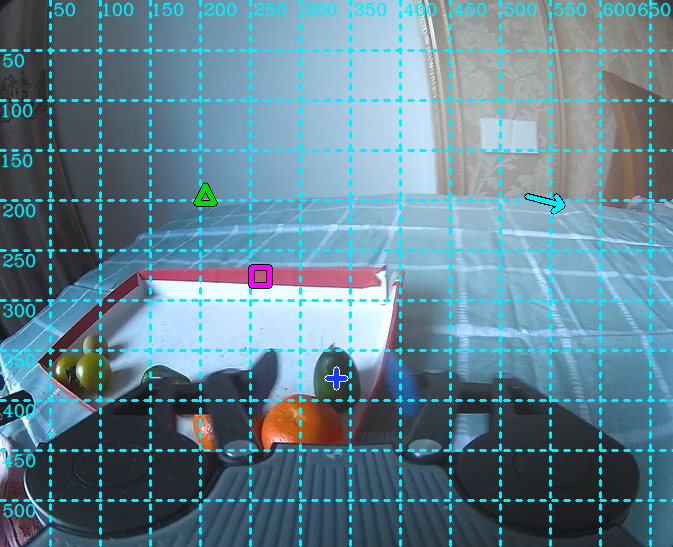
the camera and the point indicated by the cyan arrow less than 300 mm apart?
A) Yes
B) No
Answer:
B
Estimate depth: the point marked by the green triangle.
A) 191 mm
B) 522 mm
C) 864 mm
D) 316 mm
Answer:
C
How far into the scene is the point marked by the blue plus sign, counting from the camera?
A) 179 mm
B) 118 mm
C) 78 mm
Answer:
A
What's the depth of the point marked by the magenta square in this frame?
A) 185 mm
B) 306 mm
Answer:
B
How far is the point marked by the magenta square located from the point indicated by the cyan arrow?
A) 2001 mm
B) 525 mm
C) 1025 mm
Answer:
B
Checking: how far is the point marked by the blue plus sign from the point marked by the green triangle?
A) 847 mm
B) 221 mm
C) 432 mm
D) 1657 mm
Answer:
A
